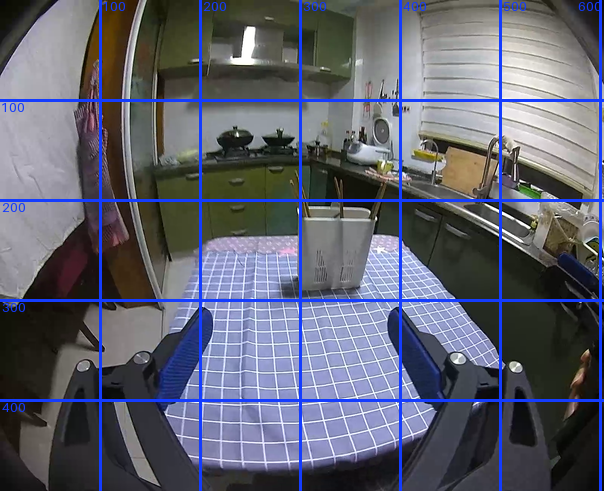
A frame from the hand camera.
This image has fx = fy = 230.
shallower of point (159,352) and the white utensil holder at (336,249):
point (159,352)
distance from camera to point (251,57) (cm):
146
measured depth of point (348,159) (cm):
172
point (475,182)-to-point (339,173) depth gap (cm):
48
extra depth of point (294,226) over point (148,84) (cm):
105
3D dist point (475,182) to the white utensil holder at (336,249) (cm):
125
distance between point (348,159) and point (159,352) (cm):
186
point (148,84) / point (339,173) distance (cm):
159
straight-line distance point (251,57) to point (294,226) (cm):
162
